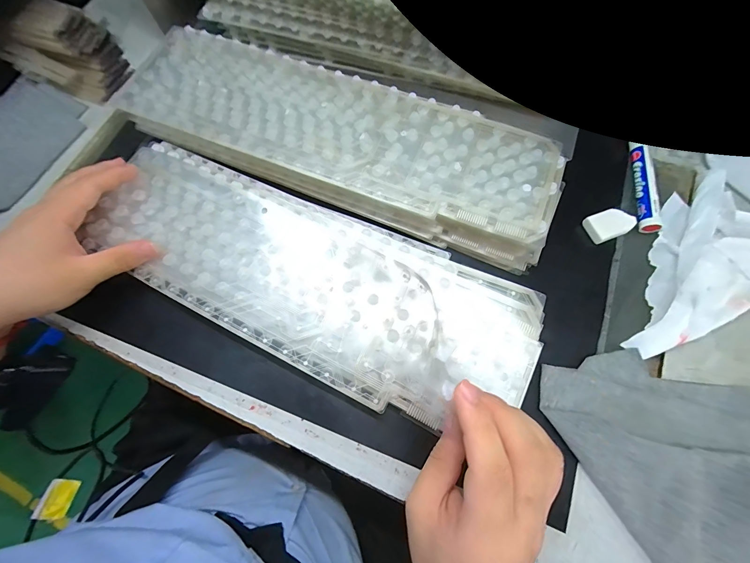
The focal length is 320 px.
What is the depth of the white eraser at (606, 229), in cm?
29.8
